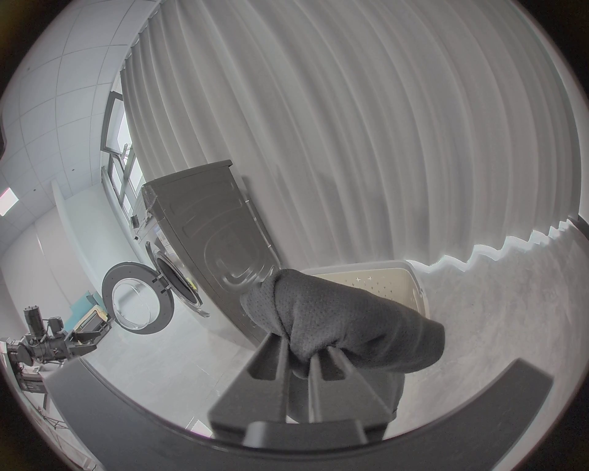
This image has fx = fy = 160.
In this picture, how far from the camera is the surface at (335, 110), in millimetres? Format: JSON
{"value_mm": 542}

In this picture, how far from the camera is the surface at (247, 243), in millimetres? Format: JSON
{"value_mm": 687}

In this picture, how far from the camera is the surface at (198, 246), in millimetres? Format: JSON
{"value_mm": 487}

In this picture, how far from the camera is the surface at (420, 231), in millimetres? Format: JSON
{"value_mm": 628}

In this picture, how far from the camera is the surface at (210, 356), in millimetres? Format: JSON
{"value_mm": 711}

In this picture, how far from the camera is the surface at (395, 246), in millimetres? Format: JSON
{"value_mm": 677}

